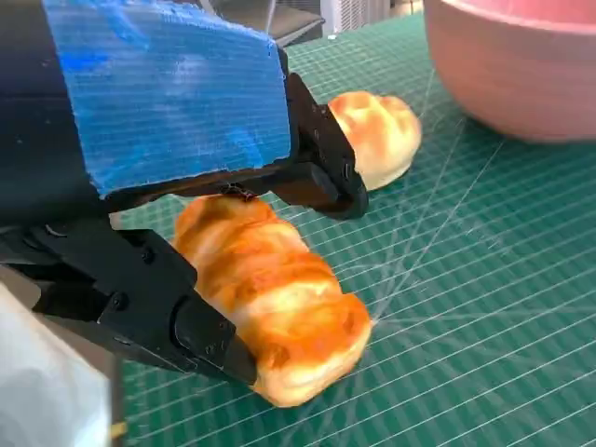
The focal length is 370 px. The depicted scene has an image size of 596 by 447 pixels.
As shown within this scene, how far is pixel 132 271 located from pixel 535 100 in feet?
0.734

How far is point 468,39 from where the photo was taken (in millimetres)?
205

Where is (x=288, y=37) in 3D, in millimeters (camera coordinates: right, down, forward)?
(-29, -630, 1217)

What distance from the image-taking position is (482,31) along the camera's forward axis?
0.194 m

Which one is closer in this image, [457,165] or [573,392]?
[573,392]

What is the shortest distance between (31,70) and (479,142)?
27.8 cm

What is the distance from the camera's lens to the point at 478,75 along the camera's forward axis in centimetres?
21.7

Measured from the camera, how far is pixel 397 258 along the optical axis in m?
0.206

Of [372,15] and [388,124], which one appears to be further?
[372,15]

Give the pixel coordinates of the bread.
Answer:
(279, 298)

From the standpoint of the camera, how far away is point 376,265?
20.4 cm

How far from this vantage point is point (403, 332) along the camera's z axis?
177mm

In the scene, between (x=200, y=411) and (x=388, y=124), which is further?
(x=388, y=124)

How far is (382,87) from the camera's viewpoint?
33.7cm

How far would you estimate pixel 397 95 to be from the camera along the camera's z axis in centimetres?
32.4

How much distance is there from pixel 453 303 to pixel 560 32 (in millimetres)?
137

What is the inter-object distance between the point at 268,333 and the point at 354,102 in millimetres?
167

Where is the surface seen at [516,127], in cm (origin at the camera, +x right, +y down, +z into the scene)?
(13.9, -6.2, 22.9)

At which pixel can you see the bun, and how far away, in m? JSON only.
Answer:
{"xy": [377, 135], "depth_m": 0.220}
